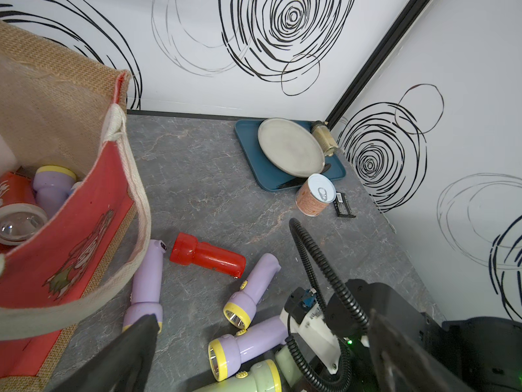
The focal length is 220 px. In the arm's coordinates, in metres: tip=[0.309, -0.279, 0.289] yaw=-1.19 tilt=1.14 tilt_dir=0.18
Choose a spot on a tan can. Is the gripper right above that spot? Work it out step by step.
Tan can: at (315, 195)
Spot straight below the gripper: (184, 353)
Gap right in the image: about 0.219 m
Gap up in the image: about 0.274 m
Image right, in the arm's axes = (cos(yaw), sin(yaw)) = (cos(-1.19), sin(-1.19)) = (0.372, -0.928)
Image up, in the arm's axes = (-sin(yaw), cos(yaw)) = (0.928, 0.372)
Move = gap right * image right + gap up * image up = 0.219 * (0.372, -0.928) + 0.274 * (0.928, 0.372) = (0.336, -0.101) m
Goal = tip + move = (0.309, -0.279) + (0.336, -0.101) = (0.645, -0.380) m
Distance to move = sqrt(0.336^2 + (-0.101)^2) = 0.351 m
Lined up (within 0.02 m)? 0.351 >= 0.02, so no
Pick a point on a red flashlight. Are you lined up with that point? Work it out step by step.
Red flashlight: at (190, 252)
Spot straight below the gripper: (184, 353)
Gap right in the image: about -0.020 m (as if seen from straight overhead; perspective puts the point's pixel right of the landing spot)
Gap up in the image: about 0.122 m
Image right, in the arm's axes = (cos(yaw), sin(yaw)) = (cos(-1.19), sin(-1.19)) = (0.372, -0.928)
Image up, in the arm's axes = (-sin(yaw), cos(yaw)) = (0.928, 0.372)
Move = gap right * image right + gap up * image up = -0.020 * (0.372, -0.928) + 0.122 * (0.928, 0.372) = (0.106, 0.064) m
Goal = tip + move = (0.309, -0.279) + (0.106, 0.064) = (0.415, -0.215) m
Distance to move = sqrt(0.106^2 + 0.064^2) = 0.124 m
Lined up (within 0.02 m)? 0.124 >= 0.02, so no
